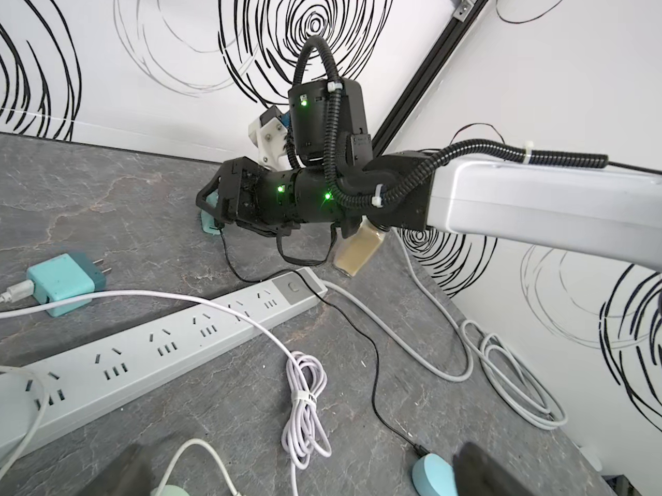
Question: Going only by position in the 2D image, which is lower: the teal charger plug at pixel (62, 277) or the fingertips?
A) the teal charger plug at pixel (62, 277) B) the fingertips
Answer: B

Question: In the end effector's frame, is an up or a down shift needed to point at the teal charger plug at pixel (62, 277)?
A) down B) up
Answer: A

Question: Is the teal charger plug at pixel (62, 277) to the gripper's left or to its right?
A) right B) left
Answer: B

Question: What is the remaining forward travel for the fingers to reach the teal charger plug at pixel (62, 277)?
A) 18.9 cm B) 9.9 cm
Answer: A

